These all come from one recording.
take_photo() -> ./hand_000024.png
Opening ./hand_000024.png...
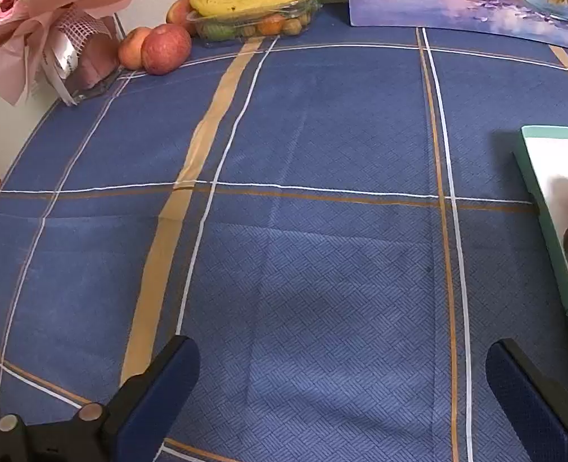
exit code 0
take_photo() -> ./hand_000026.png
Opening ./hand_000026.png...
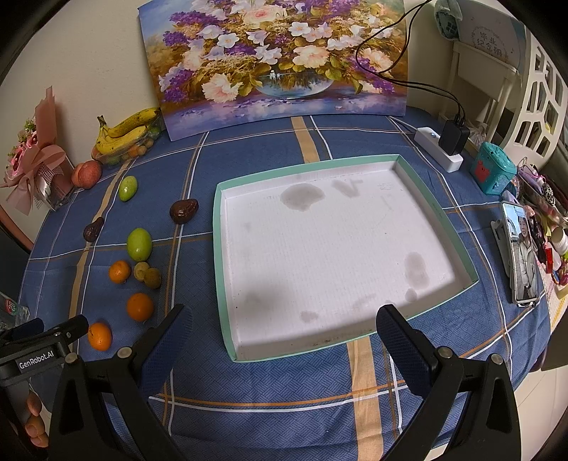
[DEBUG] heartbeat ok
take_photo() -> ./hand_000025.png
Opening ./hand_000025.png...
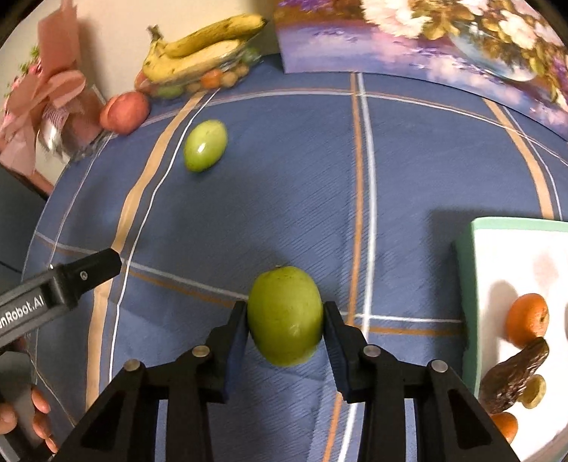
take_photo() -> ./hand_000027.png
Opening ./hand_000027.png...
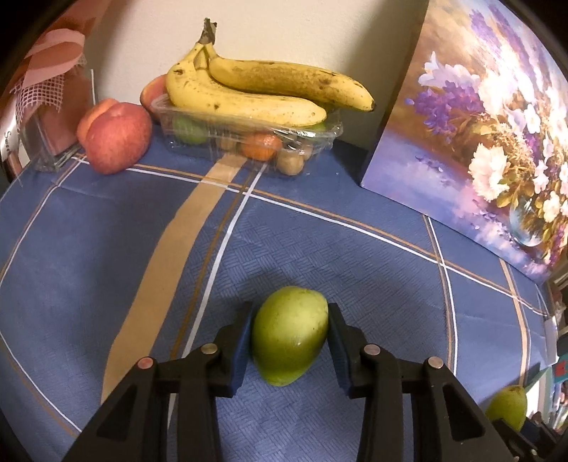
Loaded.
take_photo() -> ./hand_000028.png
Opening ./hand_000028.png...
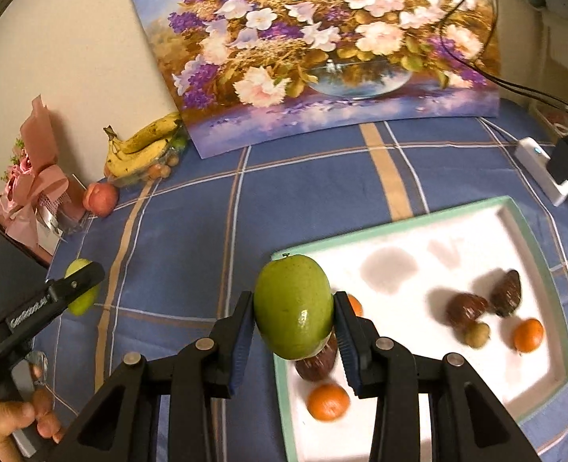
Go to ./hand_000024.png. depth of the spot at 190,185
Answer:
Roughly 0.303 m.
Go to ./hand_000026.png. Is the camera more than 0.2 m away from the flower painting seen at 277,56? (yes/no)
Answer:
Yes
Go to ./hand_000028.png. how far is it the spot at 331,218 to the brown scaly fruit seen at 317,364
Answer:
Roughly 0.160 m.
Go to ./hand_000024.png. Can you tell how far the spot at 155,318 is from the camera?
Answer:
Close to 0.244 m.
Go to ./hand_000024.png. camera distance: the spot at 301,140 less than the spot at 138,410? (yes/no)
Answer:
No
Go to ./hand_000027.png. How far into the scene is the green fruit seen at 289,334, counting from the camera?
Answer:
It's about 0.088 m away.
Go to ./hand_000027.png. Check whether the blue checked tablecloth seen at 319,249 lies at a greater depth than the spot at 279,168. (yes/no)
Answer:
No
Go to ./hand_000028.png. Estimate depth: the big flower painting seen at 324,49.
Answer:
The big flower painting seen at 324,49 sits about 0.279 m away.
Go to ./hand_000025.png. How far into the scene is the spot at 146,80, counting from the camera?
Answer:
Roughly 0.262 m from the viewpoint.
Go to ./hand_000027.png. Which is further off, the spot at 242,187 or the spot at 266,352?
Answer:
My answer is the spot at 242,187.
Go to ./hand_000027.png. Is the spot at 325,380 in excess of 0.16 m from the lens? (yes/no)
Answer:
No
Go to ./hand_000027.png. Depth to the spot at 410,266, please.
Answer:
Around 0.167 m.
